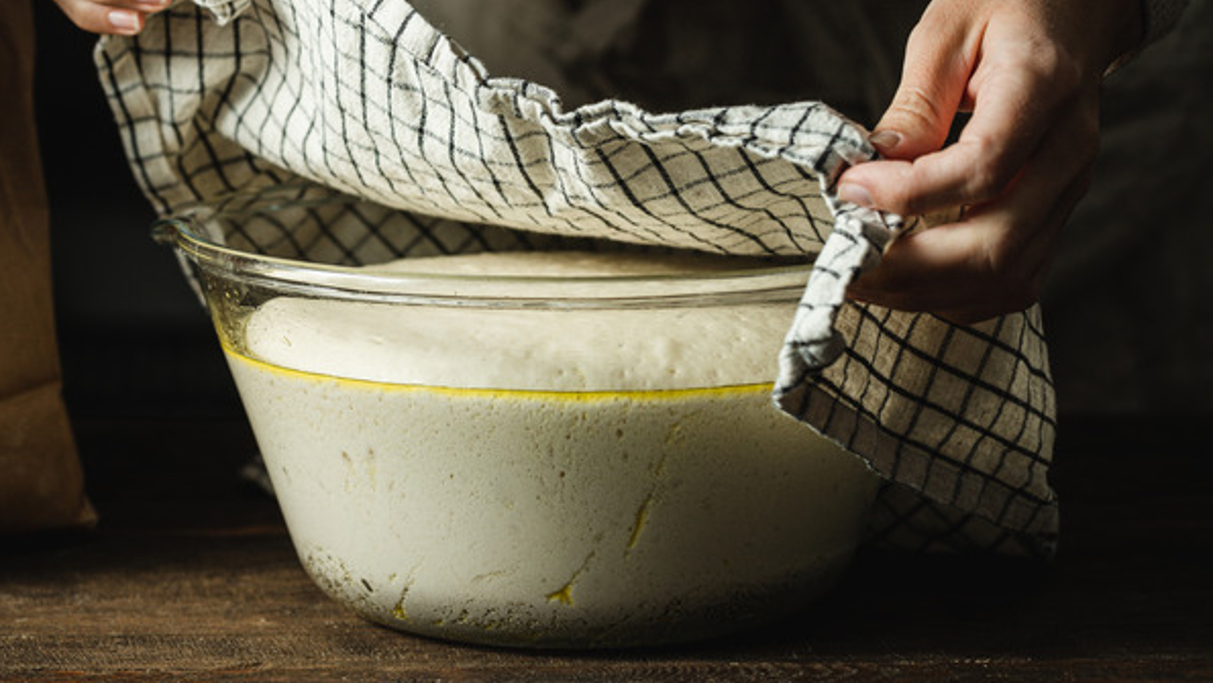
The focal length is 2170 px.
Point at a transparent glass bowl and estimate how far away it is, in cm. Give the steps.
Pixel: (518, 427)
Opposite edges: (157, 231), (849, 549)
Span in pixels = √((849 − 157)² + (549 − 231)²) = 762 px
Real span ≈ 25.7 cm
Distance = focal length × real span ÷ span in pixels = 2170 × 25.7 ÷ 762 = 73.2 cm
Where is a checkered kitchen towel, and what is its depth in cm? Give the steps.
Pixel: (579, 172)
Opposite edges: (172, 9), (1052, 433)
Span in pixels = √((1052 − 172)² + (433 − 9)²) = 977 px
Real span ≈ 33.8 cm
Distance = focal length × real span ÷ span in pixels = 2170 × 33.8 ÷ 977 = 75.1 cm
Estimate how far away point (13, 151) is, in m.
0.88
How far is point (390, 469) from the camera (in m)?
0.74
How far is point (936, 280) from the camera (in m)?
0.66
